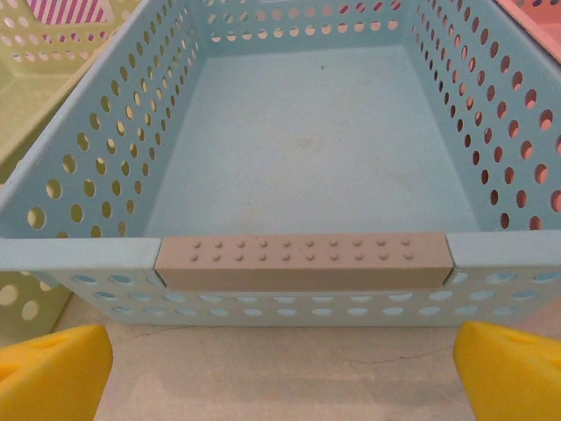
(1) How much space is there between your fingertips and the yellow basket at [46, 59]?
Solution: 383 millimeters
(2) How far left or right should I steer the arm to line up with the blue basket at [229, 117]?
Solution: left: 40 millimeters
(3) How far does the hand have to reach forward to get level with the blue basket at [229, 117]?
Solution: 209 millimeters
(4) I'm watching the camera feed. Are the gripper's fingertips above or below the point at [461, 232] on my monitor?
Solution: below
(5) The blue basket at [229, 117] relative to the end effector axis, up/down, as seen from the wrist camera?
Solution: up: 19 millimeters
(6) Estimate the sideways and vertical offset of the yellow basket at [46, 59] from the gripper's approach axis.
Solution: left: 231 millimeters and up: 59 millimeters
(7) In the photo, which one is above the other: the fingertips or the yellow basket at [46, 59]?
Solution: the yellow basket at [46, 59]
